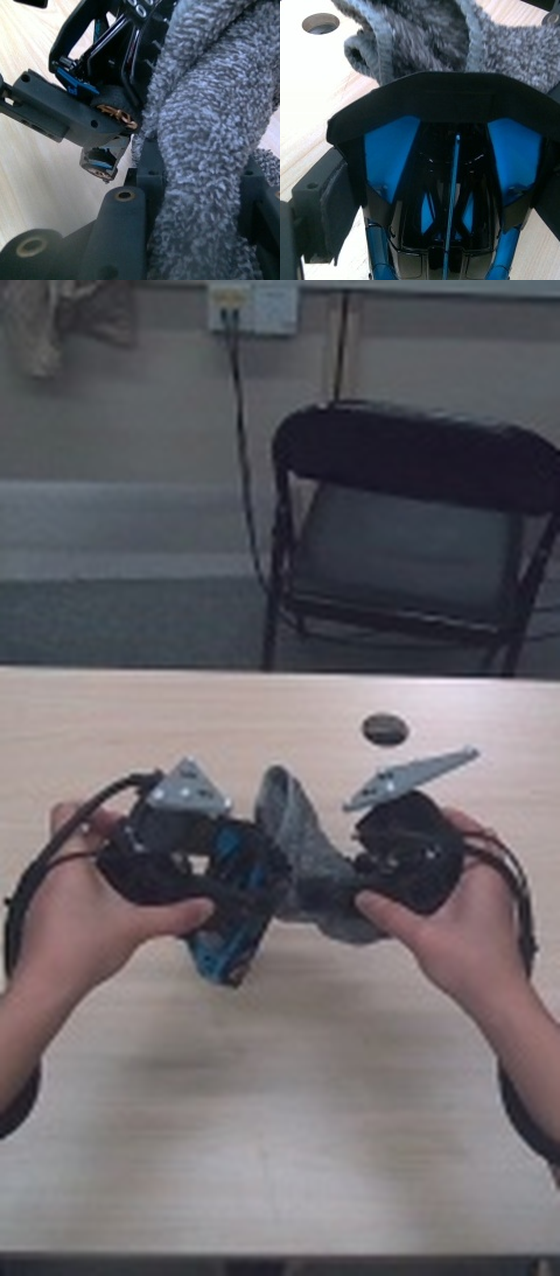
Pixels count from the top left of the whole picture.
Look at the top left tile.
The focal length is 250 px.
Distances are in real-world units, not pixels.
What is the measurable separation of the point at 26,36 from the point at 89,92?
30.9 centimetres

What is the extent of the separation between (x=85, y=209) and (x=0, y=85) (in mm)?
158

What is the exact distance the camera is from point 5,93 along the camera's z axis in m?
0.095

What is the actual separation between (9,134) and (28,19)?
19.7 centimetres

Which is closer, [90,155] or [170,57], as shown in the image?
[170,57]

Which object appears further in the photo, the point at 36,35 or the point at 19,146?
the point at 36,35

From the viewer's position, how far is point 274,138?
8.37 inches

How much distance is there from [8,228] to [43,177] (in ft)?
0.168

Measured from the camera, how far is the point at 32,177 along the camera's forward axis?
25.7 cm

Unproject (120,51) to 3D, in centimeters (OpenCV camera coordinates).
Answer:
(-0.8, -3.8, 11.1)

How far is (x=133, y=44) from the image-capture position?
0.350 feet

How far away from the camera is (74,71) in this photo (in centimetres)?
12.1

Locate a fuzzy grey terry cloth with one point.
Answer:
(212,117)

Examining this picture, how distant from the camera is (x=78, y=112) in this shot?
0.096 m

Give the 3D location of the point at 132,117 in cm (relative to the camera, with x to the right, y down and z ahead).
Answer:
(-0.3, -1.0, 11.3)

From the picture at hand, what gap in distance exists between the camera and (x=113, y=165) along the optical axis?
0.531ft

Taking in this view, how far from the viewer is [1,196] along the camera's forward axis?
0.256m

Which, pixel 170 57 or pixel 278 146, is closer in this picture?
pixel 170 57
